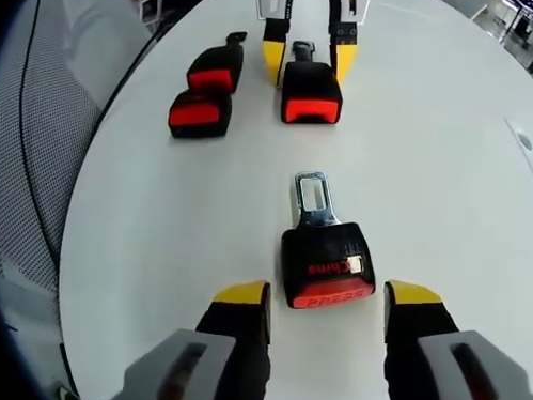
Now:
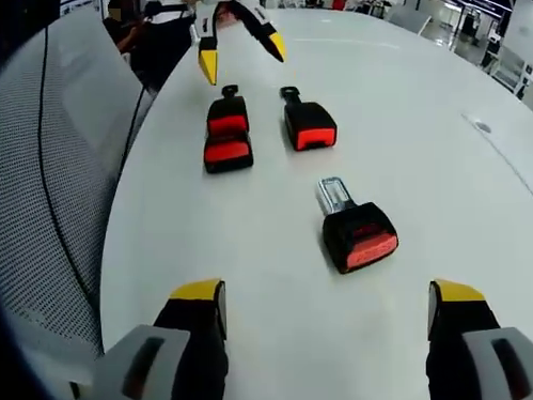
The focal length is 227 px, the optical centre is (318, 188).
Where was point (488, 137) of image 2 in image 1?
[527, 154]
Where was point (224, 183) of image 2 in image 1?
[188, 152]
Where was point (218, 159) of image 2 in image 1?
[183, 123]
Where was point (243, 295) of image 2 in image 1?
[174, 299]
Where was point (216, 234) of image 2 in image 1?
[162, 218]
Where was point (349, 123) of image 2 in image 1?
[365, 99]
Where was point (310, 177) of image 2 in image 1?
[293, 161]
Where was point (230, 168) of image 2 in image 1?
[198, 135]
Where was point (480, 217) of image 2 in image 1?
[494, 260]
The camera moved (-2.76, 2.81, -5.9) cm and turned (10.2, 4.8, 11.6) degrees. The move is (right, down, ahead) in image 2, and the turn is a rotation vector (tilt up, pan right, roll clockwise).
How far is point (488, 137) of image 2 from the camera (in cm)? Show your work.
Same point in image 1: (527, 154)
Lens distortion: too large to triangulate
Depth by eye ≈ 35.5 cm
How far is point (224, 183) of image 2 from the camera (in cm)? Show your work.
Same point in image 1: (188, 152)
Lens distortion: too large to triangulate
Depth by eye ≈ 21.3 cm
